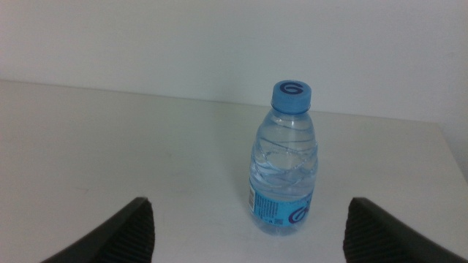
Question: How wide is the bottle where the fingers would close on it?
Options: 0.121 meters | 0.059 meters
Answer: 0.059 meters

